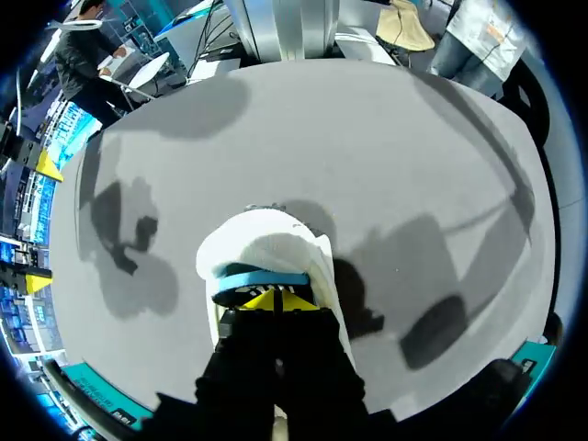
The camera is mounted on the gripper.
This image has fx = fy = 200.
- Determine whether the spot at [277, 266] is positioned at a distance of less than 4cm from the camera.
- Nope
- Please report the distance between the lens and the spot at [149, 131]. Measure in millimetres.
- 244mm
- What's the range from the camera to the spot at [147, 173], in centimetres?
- 22.5cm
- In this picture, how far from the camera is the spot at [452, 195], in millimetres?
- 178mm
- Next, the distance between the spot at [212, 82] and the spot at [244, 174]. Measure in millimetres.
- 202mm
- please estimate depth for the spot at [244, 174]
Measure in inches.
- 8.1in
